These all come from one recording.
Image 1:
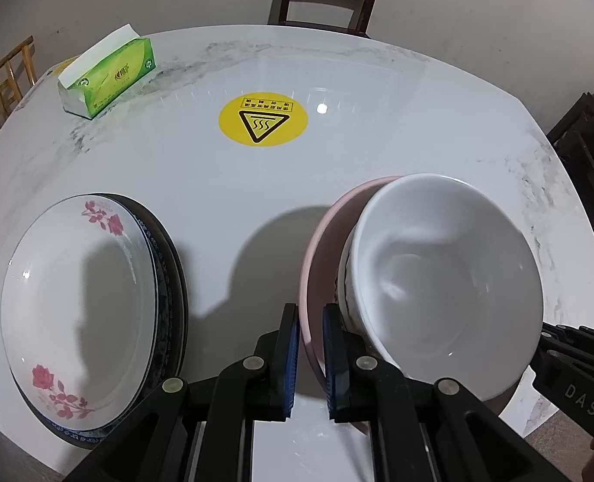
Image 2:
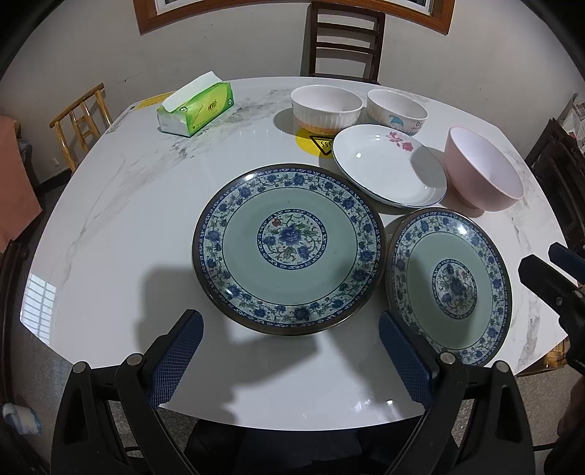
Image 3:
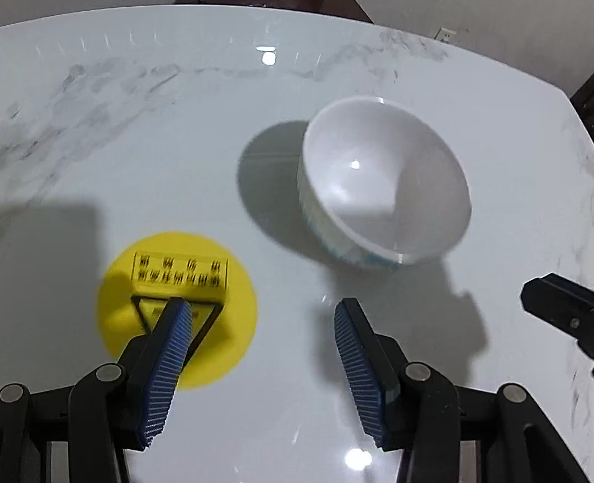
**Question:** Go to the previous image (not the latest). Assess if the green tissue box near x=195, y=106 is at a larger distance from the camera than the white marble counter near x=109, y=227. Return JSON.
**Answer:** {"result": true}

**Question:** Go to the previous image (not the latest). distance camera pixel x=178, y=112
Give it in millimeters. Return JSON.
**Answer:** {"result_mm": 303}

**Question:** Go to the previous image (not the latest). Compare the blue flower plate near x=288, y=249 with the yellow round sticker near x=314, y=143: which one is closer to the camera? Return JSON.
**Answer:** {"result": "blue flower plate"}

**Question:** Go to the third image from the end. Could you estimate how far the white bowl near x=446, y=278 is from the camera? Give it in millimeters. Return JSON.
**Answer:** {"result_mm": 146}

